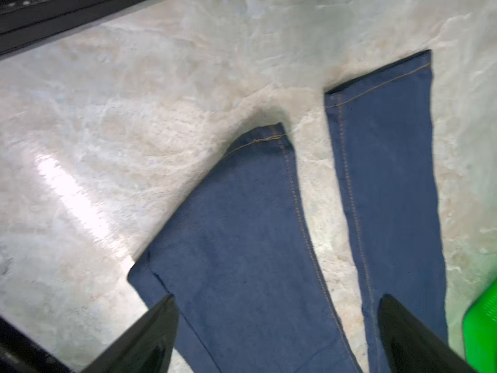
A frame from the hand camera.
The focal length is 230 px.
To set a sponge in the same half of the image as the denim located at (379, 108), should the robot put it in the right or left half? right
Suppose you trimmed away the right half of the picture. Would most of the denim located at (379, 108) remain? no
